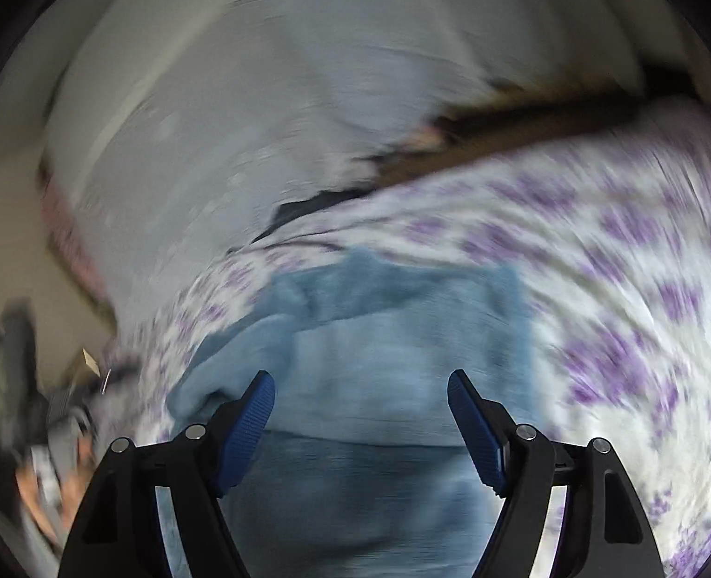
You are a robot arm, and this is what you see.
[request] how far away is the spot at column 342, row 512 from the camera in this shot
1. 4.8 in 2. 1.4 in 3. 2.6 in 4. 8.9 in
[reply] 1.
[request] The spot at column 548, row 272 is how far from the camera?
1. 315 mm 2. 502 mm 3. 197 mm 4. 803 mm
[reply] 3.
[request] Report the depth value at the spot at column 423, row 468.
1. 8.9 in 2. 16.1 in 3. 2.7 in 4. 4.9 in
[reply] 4.
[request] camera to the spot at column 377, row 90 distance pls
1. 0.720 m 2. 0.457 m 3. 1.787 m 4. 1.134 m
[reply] 2.
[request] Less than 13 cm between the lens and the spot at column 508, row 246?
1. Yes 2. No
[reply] 2.
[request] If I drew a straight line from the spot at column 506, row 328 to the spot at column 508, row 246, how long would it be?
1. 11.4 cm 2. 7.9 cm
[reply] 1.
